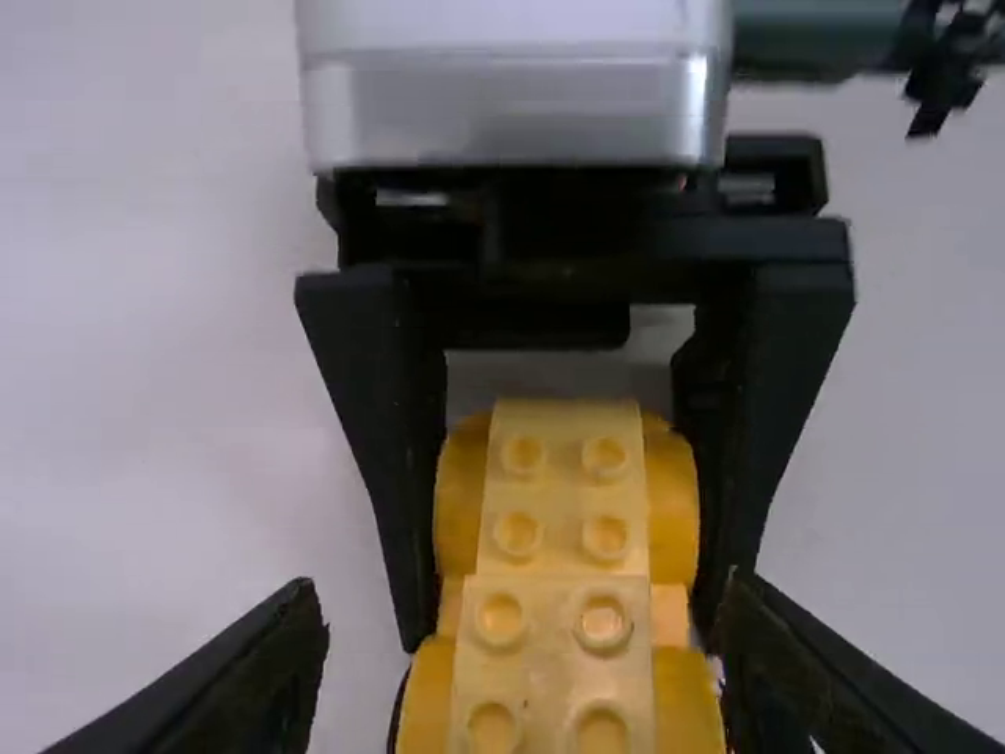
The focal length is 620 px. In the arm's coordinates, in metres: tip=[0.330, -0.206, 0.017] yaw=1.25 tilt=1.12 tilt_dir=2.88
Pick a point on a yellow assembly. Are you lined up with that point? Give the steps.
Yellow assembly: pixel (564, 487)
Spot straight below the gripper: (527, 627)
Gap right in the image ~ 0.008 m
Gap up in the image ~ 0.028 m
Image right, in the arm's axes = (cos(yaw), sin(yaw)) = (cos(1.25), sin(1.25)) = (0.315, 0.949)
Image up, in the arm's axes = (-sin(yaw), cos(yaw)) = (-0.949, 0.315)
Move = gap right * image right + gap up * image up = 0.008 * (0.315, 0.949) + 0.028 * (-0.949, 0.315) = (-0.024, 0.016) m
Goal = tip + move = (0.330, -0.206) + (-0.024, 0.016) = (0.306, -0.190) m
Length of the move = sqrt((-0.024)**2 + 0.016**2) = 0.029 m
Lined up (within 0.02 m)? 0.029 >= 0.02, so no
